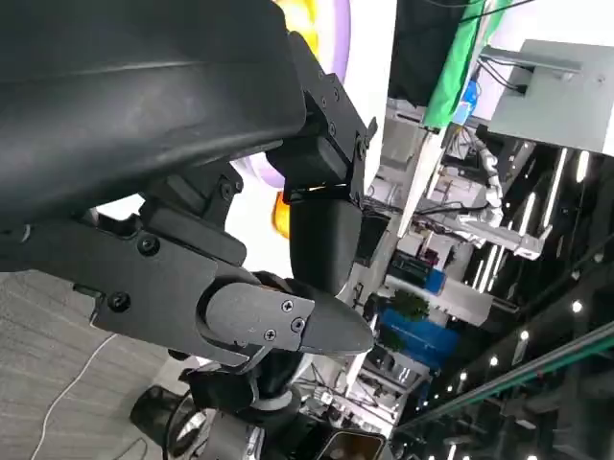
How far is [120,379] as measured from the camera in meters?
1.461

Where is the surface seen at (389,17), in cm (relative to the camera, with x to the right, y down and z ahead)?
(11.4, -31.9, 55.7)

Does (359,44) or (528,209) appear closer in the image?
(359,44)

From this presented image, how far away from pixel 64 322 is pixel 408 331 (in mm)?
4862

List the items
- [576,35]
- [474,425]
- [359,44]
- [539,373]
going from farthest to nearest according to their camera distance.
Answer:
[474,425], [539,373], [576,35], [359,44]

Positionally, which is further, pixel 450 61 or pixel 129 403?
pixel 129 403

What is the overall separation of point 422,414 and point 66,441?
4859 mm

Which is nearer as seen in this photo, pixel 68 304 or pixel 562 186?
pixel 68 304

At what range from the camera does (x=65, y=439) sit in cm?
130.0

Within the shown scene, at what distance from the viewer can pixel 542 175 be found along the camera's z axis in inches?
199.57

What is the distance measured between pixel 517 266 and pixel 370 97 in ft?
17.292

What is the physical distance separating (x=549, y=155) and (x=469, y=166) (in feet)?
10.795

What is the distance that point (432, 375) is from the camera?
5.245 metres

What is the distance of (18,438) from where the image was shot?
1116mm

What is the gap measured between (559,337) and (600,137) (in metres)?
3.384

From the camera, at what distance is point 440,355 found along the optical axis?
17.137ft

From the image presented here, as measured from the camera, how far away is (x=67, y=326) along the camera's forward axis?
1134mm

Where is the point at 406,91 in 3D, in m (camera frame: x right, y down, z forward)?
(0.248, -0.371, 0.994)

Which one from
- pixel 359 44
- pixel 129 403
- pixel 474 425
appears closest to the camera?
pixel 359 44

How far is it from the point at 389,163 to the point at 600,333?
272.6cm

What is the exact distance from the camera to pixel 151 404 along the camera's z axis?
160.1 centimetres

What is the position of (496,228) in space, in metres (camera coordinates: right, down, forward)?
(1.120, -0.017, 2.290)

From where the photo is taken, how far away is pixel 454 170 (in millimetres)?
2784
